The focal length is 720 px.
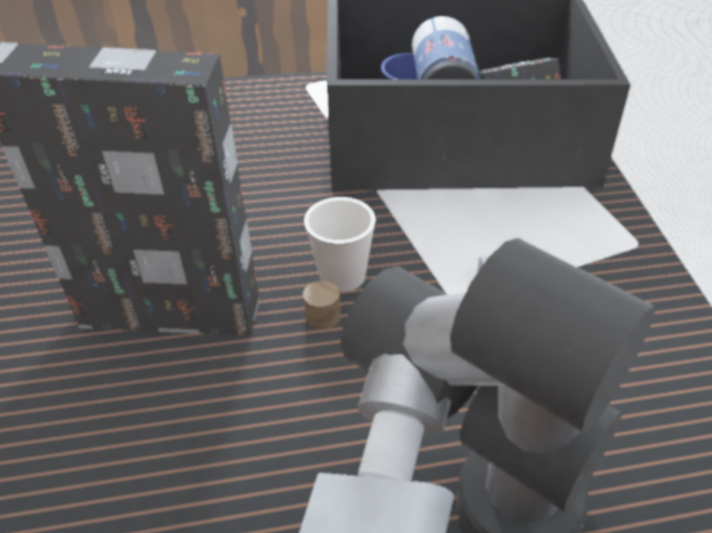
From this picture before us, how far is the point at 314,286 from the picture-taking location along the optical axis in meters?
0.851

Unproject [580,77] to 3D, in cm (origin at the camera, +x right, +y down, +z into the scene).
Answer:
(34.8, -29.3, 109.6)

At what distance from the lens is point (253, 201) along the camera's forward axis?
103.0 centimetres

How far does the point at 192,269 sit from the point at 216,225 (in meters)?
0.072

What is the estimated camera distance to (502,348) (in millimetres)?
448

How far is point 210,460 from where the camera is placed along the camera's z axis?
0.735 m

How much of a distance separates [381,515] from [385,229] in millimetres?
514

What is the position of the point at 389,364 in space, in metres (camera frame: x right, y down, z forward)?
(0.027, 0.078, 0.572)

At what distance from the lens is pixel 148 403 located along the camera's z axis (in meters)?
0.788

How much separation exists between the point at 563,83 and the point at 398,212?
0.280 meters

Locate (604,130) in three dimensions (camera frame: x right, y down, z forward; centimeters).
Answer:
(34.4, -18.8, 97.5)

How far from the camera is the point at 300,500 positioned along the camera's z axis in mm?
700

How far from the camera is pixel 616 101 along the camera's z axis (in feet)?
3.093

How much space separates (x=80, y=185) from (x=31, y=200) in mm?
57

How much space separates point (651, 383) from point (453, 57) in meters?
0.489

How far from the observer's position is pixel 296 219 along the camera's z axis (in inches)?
39.37

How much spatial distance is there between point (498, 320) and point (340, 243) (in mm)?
400

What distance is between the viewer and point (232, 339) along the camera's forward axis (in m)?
0.848
